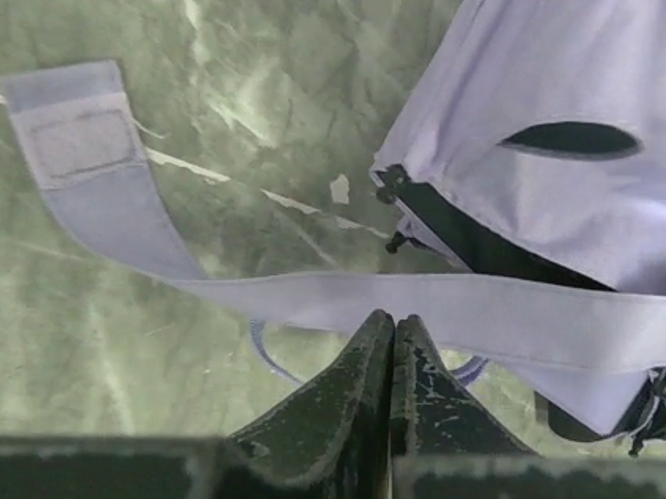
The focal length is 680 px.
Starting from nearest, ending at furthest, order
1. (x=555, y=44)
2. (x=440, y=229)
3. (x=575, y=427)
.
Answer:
(x=555, y=44) < (x=440, y=229) < (x=575, y=427)

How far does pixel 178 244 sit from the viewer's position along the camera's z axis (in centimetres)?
20.7

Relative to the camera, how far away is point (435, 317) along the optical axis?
175 mm

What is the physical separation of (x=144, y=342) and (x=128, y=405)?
0.020m

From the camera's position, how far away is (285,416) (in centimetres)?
9.1

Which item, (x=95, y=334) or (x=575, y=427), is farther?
(x=575, y=427)

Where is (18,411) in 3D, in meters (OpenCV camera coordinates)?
(-0.089, 0.046, 0.207)

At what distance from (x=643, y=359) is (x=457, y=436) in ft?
0.304

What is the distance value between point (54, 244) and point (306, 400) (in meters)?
0.131

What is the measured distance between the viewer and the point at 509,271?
173 mm

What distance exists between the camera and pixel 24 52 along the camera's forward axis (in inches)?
7.60

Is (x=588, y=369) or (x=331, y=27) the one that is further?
(x=331, y=27)

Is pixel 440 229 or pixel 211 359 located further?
pixel 211 359

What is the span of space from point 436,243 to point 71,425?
0.120 metres

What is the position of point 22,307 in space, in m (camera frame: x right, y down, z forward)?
(-0.086, 0.016, 0.203)

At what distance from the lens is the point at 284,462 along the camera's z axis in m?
0.073

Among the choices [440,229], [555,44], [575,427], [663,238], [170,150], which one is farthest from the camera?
[575,427]

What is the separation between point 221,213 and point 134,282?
0.105ft

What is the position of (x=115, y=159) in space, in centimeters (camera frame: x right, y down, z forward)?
(-6.0, -2.5, 20.1)

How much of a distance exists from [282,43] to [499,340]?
10.7 centimetres

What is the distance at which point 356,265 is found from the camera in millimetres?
218

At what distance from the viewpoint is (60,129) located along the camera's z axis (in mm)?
197

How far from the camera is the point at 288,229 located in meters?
0.213
